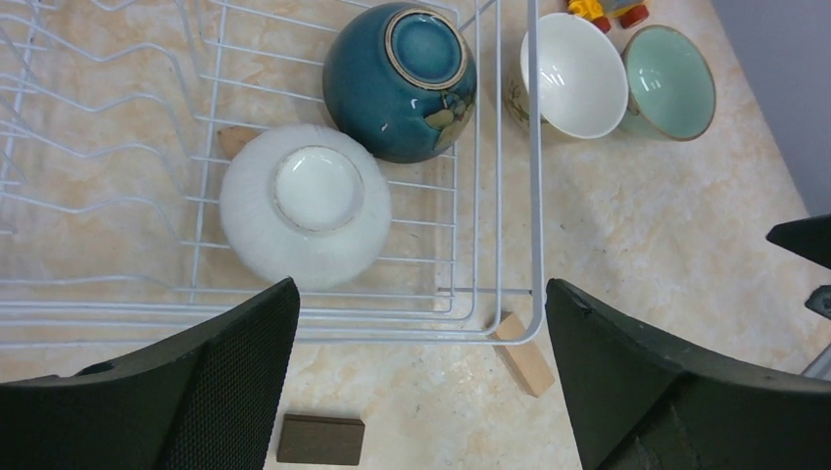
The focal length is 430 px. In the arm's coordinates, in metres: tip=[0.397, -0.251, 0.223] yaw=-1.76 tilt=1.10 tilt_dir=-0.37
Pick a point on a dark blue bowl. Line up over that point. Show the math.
Dark blue bowl: pixel (399, 69)
Spot straight below the gripper: (338, 307)
Offset right in the picture ≈ 0.019 m
Offset up in the picture ≈ 0.152 m
Picture right, in the arm's axes = (cos(yaw), sin(yaw)) = (cos(-1.76), sin(-1.76)) = (-0.188, -0.982)
Picture up, in the arm's axes = (-sin(yaw), cos(yaw)) = (0.982, -0.188)
Move = offset right * picture right + offset up * picture up = 0.019 * (-0.188, -0.982) + 0.152 * (0.982, -0.188) = (0.146, -0.047) m
Target = tip + move = (0.397, -0.251) + (0.146, -0.047) = (0.543, -0.298) m
Distance to move = sqrt(0.146^2 + (-0.047)^2) = 0.153 m
Lined up to begin with (within 0.02 m)? 0.153 >= 0.02, so no
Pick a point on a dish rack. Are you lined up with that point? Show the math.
Dish rack: pixel (133, 73)
Spot straight below the gripper: (338, 307)
Offset right in the picture ≈ -0.158 m
Offset up in the picture ≈ 0.167 m
Picture right, in the arm's axes = (cos(yaw), sin(yaw)) = (cos(-1.76), sin(-1.76)) = (-0.188, -0.982)
Picture up, in the arm's axes = (-sin(yaw), cos(yaw)) = (0.982, -0.188)
Move = offset right * picture right + offset up * picture up = -0.158 * (-0.188, -0.982) + 0.167 * (0.982, -0.188) = (0.194, 0.124) m
Target = tip + move = (0.397, -0.251) + (0.194, 0.124) = (0.591, -0.127) m
Distance to move = sqrt(0.194^2 + 0.124^2) = 0.230 m
Lined up (within 0.02 m)? 0.230 >= 0.02, so no
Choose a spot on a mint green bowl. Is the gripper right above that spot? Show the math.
Mint green bowl: pixel (670, 112)
Spot straight below the gripper: (338, 307)
Offset right in the picture ≈ 0.341 m
Offset up in the picture ≈ 0.210 m
Picture right, in the arm's axes = (cos(yaw), sin(yaw)) = (cos(-1.76), sin(-1.76)) = (-0.188, -0.982)
Picture up, in the arm's axes = (-sin(yaw), cos(yaw)) = (0.982, -0.188)
Move = offset right * picture right + offset up * picture up = 0.341 * (-0.188, -0.982) + 0.210 * (0.982, -0.188) = (0.142, -0.374) m
Target = tip + move = (0.397, -0.251) + (0.142, -0.374) = (0.539, -0.625) m
Distance to move = sqrt(0.142^2 + (-0.374)^2) = 0.400 m
Lined up (within 0.02 m)? 0.400 >= 0.02, so no
